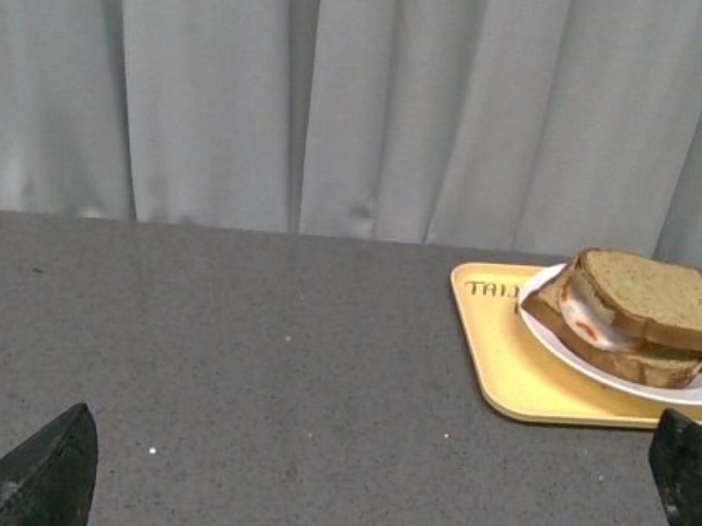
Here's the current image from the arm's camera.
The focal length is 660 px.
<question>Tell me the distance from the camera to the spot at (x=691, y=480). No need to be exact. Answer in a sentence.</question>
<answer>It's about 90 millimeters away.</answer>
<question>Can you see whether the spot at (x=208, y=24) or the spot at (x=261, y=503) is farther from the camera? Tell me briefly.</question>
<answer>the spot at (x=208, y=24)</answer>
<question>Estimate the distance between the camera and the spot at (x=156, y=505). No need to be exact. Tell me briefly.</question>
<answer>Roughly 402 millimeters.</answer>
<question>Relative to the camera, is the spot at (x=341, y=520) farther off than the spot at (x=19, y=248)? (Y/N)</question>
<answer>N.</answer>
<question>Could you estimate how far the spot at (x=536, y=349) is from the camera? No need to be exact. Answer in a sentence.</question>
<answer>I'd estimate 593 millimeters.</answer>
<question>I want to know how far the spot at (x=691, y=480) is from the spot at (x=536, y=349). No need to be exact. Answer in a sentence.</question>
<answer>They're about 519 millimeters apart.</answer>
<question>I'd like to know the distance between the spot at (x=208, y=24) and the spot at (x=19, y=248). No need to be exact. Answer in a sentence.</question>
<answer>That's roughly 298 millimeters.</answer>
